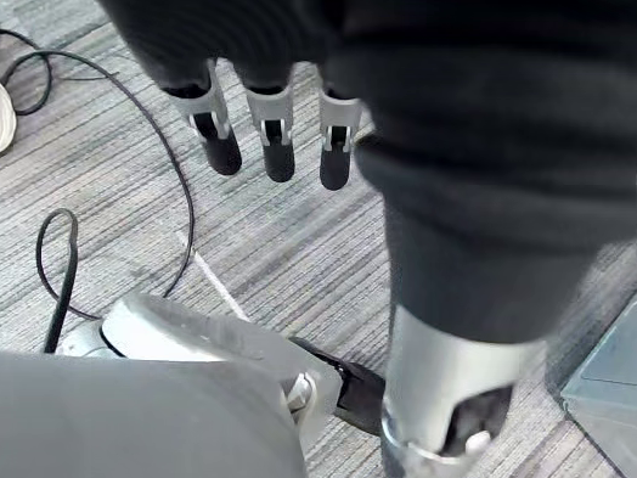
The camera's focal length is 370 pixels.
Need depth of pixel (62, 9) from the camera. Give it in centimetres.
56.3 cm
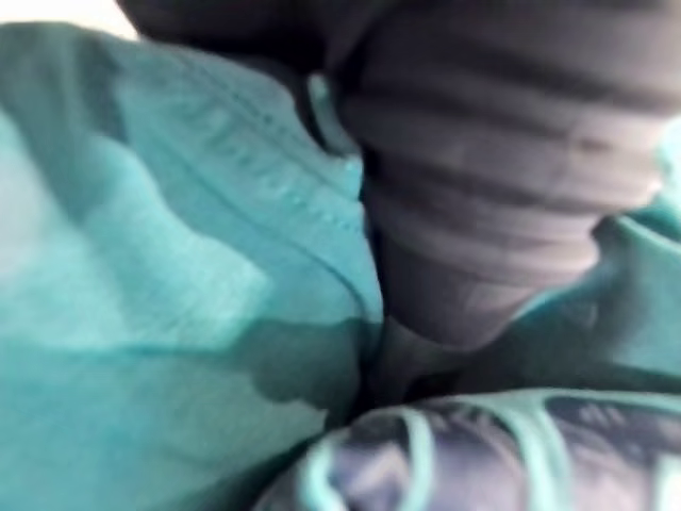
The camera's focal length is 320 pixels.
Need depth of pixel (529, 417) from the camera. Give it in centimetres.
7.7 cm
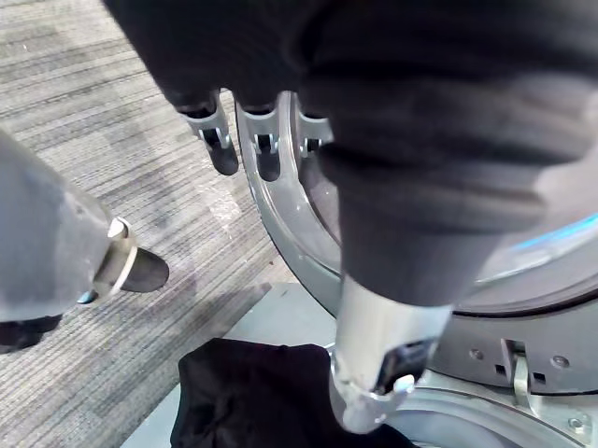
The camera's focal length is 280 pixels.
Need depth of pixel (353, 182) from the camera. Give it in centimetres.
5.7 cm
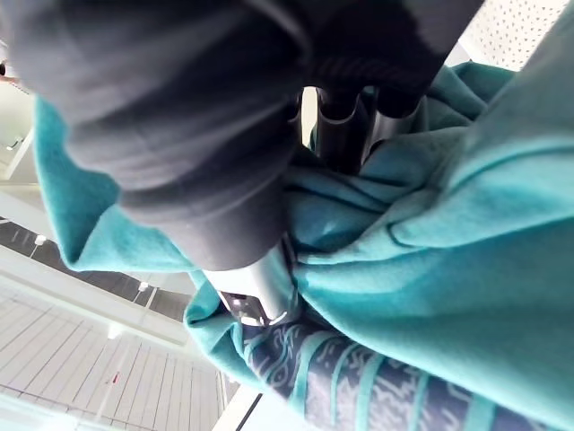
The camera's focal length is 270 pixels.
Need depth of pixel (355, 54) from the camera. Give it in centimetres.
6.2 cm
